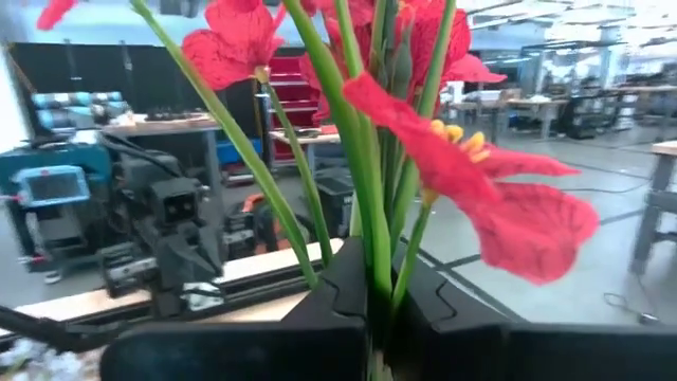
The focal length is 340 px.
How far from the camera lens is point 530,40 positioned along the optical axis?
5.05 meters

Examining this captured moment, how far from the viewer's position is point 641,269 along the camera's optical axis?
2376mm

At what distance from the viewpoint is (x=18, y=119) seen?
11.506 ft

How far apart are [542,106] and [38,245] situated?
6305 millimetres

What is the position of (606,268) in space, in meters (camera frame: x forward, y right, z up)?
(2.401, 1.886, -0.533)

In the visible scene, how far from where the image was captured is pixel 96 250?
7.840ft

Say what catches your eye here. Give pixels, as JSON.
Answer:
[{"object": "blossoms", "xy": [498, 212]}]

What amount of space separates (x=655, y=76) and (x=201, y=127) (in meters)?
6.04

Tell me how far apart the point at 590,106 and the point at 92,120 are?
6210mm

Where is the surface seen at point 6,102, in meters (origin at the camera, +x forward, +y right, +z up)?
(3.448, -3.388, 0.923)

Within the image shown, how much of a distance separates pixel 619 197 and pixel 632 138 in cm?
223.8

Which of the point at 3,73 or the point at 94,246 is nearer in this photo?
the point at 94,246

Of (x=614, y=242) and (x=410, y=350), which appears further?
(x=614, y=242)

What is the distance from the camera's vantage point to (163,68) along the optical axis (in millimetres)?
3896

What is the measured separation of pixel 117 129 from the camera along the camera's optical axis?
2316mm

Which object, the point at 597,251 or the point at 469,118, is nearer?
the point at 597,251

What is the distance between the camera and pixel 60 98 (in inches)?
81.81

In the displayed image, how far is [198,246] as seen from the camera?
1.389ft
